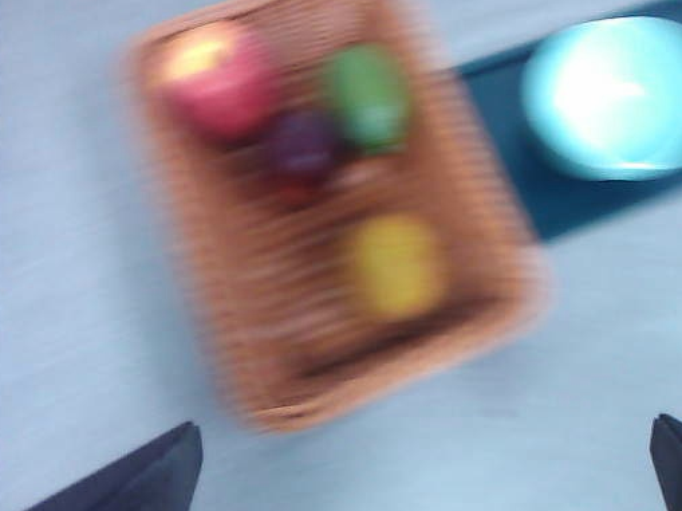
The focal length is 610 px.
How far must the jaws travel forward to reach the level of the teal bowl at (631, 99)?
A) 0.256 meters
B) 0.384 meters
B) 0.384 meters
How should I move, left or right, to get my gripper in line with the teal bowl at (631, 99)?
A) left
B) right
B) right
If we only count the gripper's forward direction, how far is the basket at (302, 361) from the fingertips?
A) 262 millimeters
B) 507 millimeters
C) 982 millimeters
A) 262 millimeters
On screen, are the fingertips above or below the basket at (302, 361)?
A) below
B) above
A) below
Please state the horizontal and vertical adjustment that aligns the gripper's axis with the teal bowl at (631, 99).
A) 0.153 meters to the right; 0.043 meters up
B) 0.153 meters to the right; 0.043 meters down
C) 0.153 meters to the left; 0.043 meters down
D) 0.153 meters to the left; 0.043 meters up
A) 0.153 meters to the right; 0.043 meters up
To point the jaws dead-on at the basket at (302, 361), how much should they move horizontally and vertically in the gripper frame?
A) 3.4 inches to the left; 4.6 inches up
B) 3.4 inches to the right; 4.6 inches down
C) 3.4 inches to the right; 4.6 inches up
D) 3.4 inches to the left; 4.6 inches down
D) 3.4 inches to the left; 4.6 inches down
